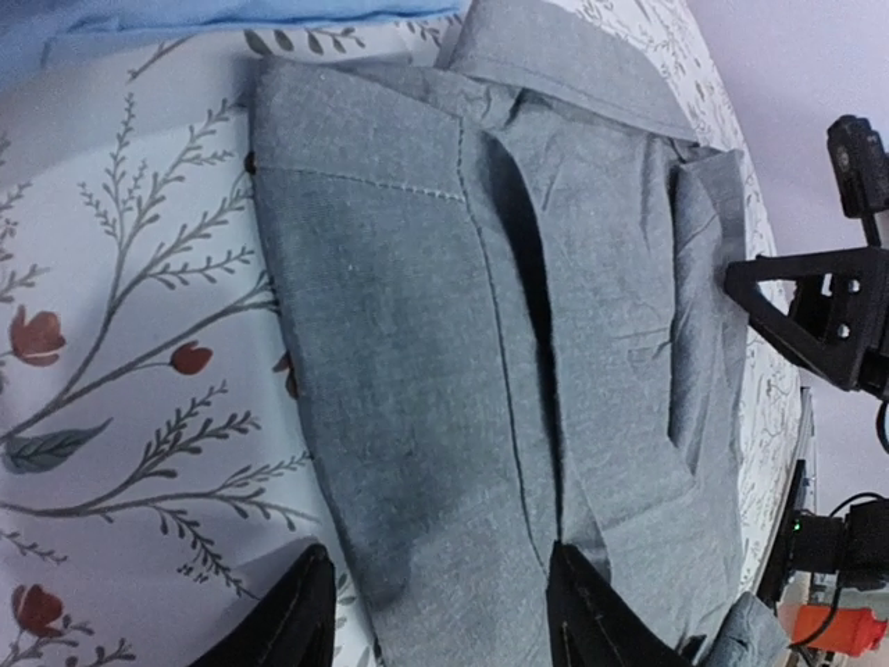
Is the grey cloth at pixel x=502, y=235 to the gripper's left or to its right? Right
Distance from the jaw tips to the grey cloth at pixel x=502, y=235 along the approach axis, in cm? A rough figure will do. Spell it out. Six centimetres
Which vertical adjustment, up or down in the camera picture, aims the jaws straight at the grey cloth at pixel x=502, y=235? Up
